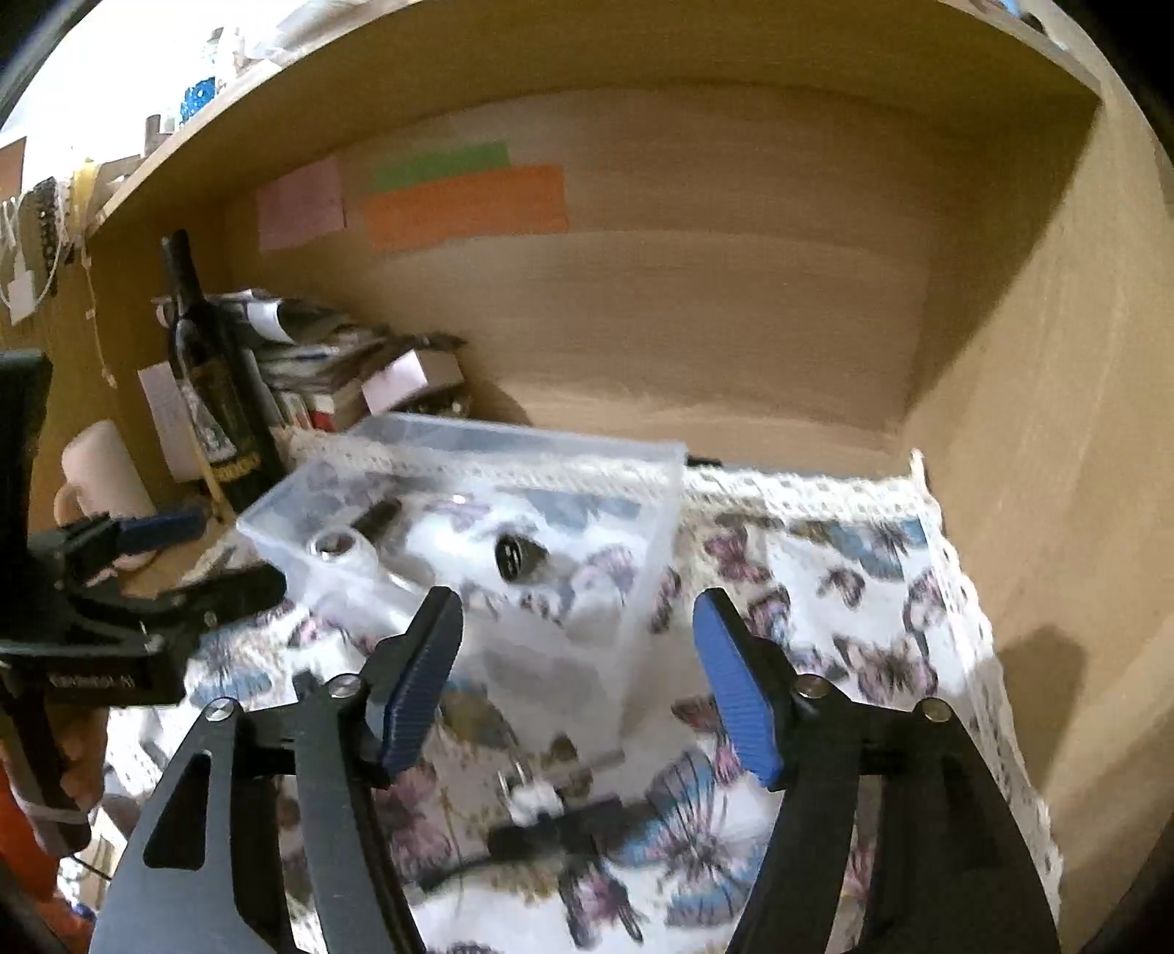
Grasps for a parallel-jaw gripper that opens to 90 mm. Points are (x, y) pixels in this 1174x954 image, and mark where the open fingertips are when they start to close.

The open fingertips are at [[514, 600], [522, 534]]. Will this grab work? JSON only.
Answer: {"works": true}

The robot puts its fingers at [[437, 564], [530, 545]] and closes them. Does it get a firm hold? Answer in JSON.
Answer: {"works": false, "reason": "slips"}

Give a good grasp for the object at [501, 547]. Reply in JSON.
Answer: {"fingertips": [[473, 570], [570, 555]]}

